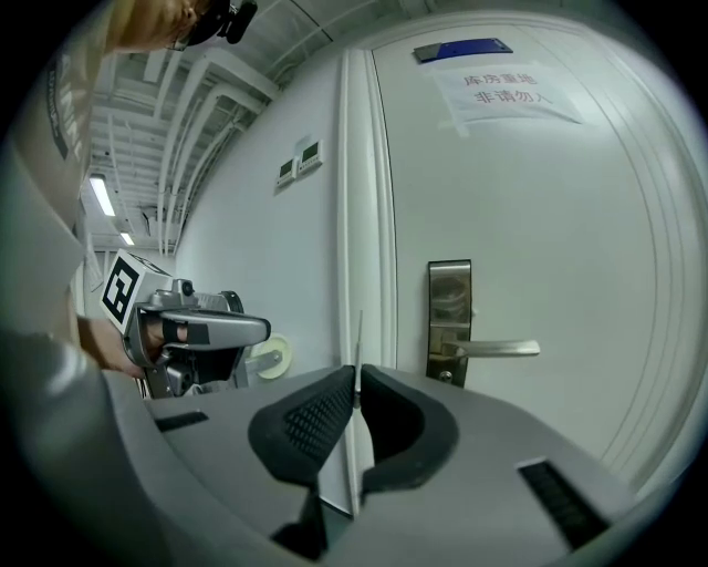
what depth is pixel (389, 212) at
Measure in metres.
About 0.306 m.

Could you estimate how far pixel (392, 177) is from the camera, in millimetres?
305 mm, roughly.

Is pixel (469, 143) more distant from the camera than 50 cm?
No.

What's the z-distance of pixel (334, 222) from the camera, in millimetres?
I'd estimate 370 mm.

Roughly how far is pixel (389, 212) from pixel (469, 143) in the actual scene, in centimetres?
approx 21.0 cm

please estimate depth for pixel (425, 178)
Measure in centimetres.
27.1 cm.

